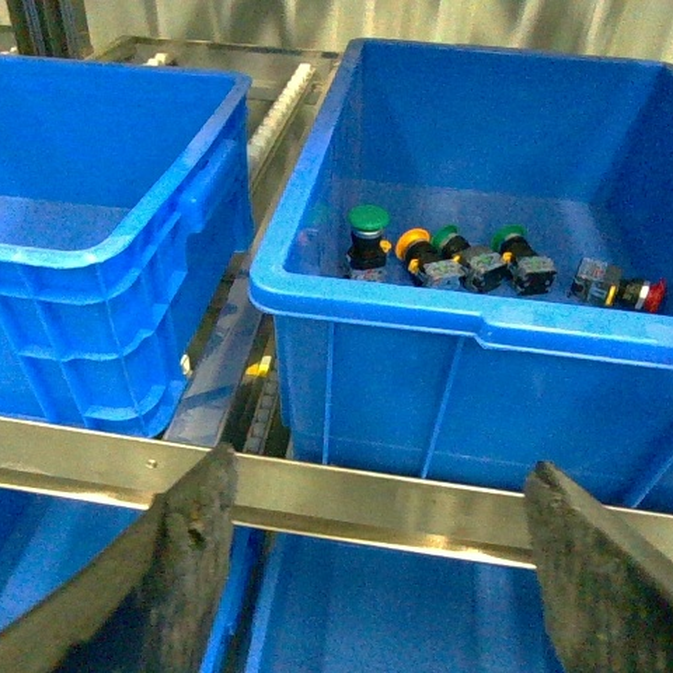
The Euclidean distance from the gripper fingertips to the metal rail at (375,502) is 27.2 centimetres.
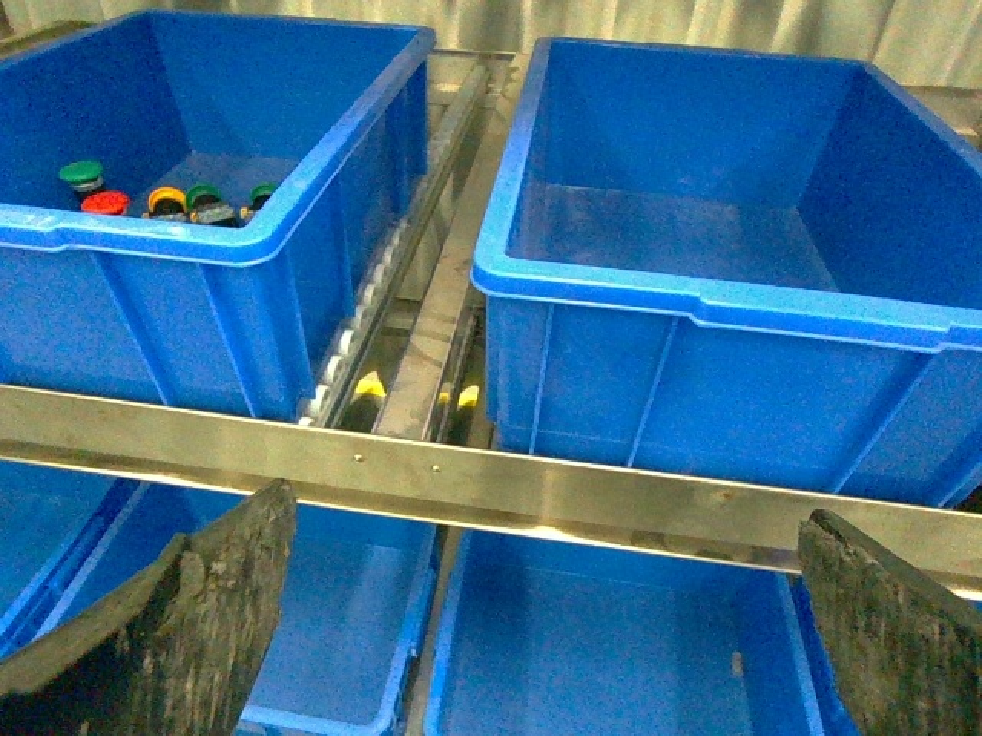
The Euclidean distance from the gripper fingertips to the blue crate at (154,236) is 30.9 centimetres.
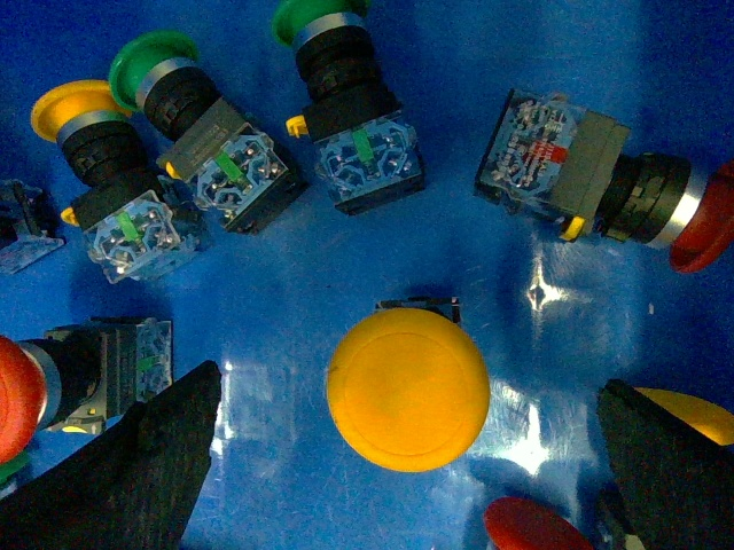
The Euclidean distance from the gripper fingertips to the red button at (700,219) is 9.8 centimetres.
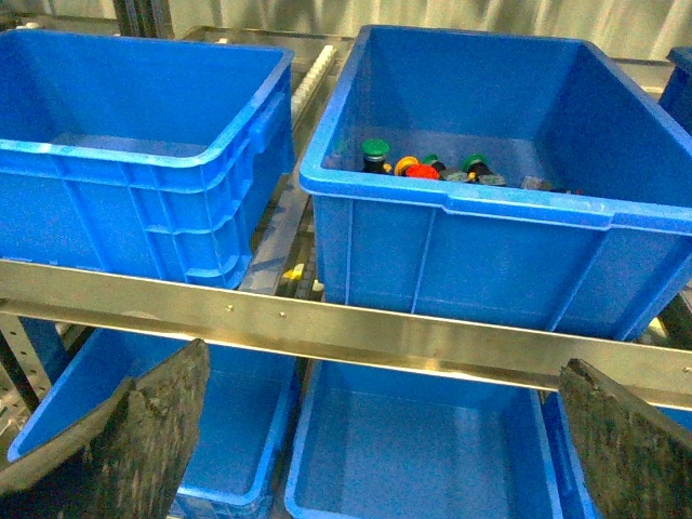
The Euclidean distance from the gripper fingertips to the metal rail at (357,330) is 30.2 centimetres.
